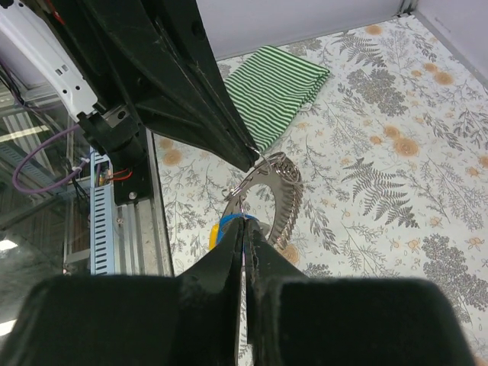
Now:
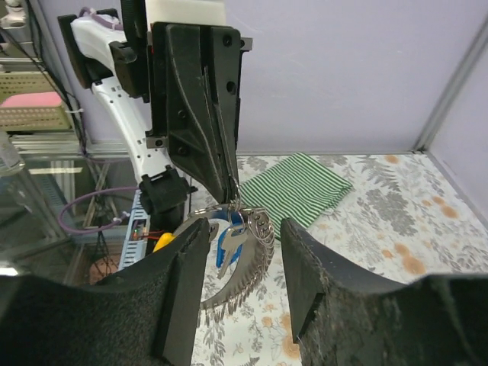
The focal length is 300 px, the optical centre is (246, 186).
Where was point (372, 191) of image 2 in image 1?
[354, 72]
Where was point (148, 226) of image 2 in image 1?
[111, 167]
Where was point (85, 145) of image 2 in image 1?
[20, 93]
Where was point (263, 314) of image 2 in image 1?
hidden
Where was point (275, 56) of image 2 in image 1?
out of view
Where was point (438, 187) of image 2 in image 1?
[430, 51]
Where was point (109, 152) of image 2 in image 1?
[49, 96]
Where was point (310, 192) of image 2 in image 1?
[283, 89]
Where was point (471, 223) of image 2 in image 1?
[468, 85]
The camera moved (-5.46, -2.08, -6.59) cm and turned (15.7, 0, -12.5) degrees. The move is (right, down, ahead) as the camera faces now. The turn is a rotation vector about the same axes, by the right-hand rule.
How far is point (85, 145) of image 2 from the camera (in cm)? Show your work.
In image 1: (20, 93)
Lens distortion: small
With the camera's turn undone = (20, 93) rotated by (-15.7, 0, 12.5) degrees = (50, 134)
Parallax in x = 50 − 85 = -35 px
Pixels from centre = 50 − 246 = -196 px
Depth = (focal length × move right − pixels from centre × move ahead) ÷ parallax = (300 × (-5.46) − (-196) × (-6.59)) ÷ (-35) = (-1638 − 1291.64) ÷ (-35) = -2929.64 ÷ (-35) = 83.7 cm
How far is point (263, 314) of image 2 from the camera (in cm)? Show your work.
In image 1: hidden, so can't triangulate
Depth ≈ 53.0 cm
